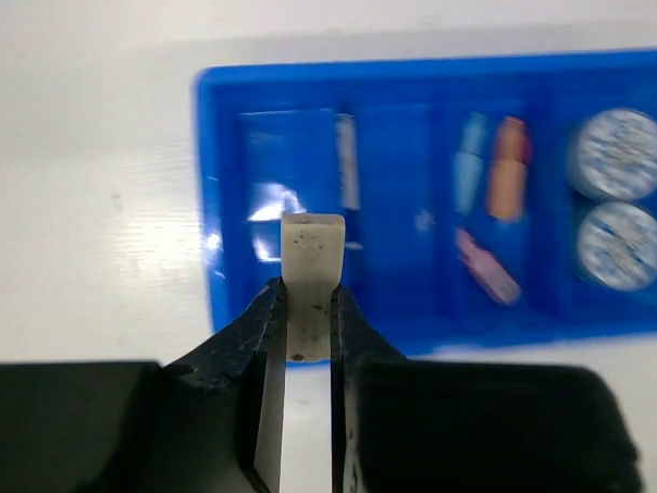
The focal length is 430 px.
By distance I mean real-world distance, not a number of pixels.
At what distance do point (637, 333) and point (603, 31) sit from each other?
0.255 meters

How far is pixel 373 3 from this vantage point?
0.348 metres

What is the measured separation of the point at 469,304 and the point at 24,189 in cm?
37.8

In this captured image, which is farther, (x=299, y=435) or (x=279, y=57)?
(x=299, y=435)

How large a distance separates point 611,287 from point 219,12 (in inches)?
14.37

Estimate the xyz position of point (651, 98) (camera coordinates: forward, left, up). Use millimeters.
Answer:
(318, -243, 111)

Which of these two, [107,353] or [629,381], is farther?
[629,381]

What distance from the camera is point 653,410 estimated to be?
1.283 ft

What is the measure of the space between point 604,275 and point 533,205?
7.9cm

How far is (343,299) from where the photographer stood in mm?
123

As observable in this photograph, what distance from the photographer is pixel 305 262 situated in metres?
0.133

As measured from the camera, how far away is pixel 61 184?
34.3cm

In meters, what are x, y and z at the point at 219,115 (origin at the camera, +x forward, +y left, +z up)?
(0.287, 0.074, 0.088)

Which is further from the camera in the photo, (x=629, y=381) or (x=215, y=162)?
(x=629, y=381)

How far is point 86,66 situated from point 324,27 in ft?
0.635

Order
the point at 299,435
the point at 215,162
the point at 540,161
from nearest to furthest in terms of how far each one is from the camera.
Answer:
the point at 215,162 < the point at 540,161 < the point at 299,435

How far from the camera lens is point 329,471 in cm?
37.6

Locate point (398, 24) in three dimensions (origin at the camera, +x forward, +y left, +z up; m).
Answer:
(0.350, -0.058, 0.183)

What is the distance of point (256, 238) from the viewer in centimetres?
35.4

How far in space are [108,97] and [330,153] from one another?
0.603ft

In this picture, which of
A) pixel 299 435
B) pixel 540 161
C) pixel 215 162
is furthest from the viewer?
pixel 299 435

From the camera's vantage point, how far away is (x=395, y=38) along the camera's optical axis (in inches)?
13.82

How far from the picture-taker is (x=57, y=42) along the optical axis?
33.4 cm
